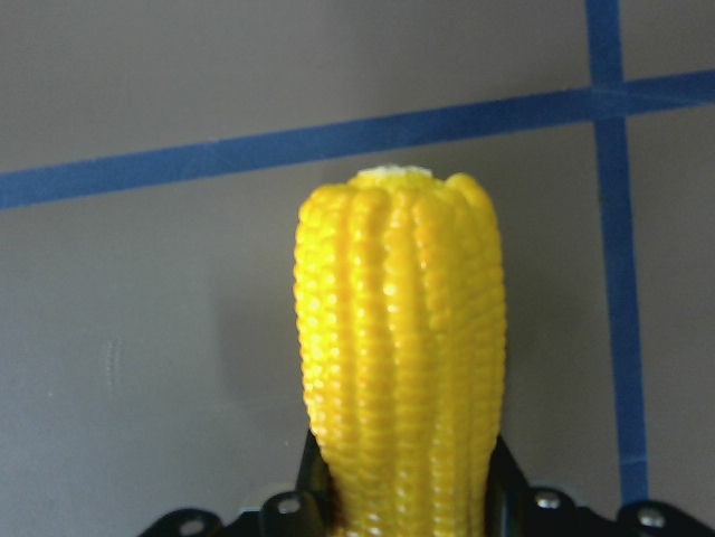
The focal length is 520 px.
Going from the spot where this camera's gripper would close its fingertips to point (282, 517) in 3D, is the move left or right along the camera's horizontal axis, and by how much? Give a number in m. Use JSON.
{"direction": "left", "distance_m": 0.029}

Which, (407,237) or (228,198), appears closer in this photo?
(407,237)

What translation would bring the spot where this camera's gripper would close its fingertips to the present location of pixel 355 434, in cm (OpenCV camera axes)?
(-1.3, -1.9, -3.9)

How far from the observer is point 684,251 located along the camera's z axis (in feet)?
0.536

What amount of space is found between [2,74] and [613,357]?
0.660 ft

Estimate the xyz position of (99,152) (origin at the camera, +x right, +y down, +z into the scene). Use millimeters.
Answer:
(-75, -33, 148)

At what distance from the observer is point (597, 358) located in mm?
168

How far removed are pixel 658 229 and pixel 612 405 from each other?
59 mm

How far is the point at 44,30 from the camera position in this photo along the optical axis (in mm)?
141

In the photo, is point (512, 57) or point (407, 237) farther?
point (512, 57)

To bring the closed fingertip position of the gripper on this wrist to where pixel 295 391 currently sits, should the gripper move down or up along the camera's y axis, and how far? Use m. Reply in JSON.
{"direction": "up", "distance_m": 0.020}

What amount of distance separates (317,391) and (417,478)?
1.23 inches

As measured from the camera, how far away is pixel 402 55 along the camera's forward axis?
0.148 m

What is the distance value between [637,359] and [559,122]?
81 millimetres

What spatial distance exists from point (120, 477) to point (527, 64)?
17.8 centimetres

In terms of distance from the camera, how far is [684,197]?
16.0 centimetres

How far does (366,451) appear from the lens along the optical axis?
122 mm

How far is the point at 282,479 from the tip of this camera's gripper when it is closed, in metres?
0.040

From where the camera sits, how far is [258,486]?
168 mm

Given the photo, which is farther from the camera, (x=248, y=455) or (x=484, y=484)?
(x=248, y=455)

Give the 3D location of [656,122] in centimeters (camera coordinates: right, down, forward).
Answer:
(8.9, -4.4, 15.6)

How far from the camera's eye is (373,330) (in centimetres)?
11.6

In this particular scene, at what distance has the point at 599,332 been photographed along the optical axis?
6.54 inches

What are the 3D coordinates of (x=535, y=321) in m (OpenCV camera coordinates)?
(0.055, 0.017, 0.164)

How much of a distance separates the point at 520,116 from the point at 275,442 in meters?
0.126
